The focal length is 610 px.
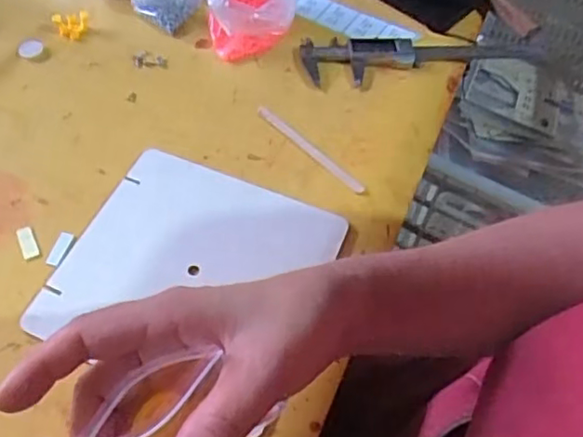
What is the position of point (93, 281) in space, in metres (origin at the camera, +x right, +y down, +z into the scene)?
(-0.143, 0.045, 0.430)

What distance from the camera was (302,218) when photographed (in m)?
0.474

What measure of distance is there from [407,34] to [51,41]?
0.350 metres

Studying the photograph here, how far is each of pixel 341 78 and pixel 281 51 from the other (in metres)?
0.066

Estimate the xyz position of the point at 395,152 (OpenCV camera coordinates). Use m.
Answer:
(0.088, -0.058, 0.531)

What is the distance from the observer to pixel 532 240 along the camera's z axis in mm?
366

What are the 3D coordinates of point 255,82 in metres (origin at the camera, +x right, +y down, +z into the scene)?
(-0.034, -0.126, 0.559)

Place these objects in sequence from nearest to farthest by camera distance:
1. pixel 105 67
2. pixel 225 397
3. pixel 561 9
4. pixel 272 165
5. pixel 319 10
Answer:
pixel 225 397 < pixel 272 165 < pixel 105 67 < pixel 319 10 < pixel 561 9

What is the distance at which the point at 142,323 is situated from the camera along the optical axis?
27.7 centimetres

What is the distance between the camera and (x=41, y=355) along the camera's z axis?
10.43 inches

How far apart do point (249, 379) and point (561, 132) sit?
91.0cm

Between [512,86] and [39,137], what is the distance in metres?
0.837

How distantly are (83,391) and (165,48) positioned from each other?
381 mm

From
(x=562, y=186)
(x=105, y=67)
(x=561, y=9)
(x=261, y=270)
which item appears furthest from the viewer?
(x=561, y=9)

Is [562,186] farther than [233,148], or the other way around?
[562,186]

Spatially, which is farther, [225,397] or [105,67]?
[105,67]

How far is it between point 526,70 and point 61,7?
801 mm

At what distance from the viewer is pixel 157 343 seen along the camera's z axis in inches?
11.02

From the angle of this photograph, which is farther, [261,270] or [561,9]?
[561,9]

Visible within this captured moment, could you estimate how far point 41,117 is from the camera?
1.695 ft

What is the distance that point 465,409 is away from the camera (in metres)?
0.416

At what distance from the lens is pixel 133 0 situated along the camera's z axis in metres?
0.594

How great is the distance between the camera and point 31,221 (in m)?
0.459
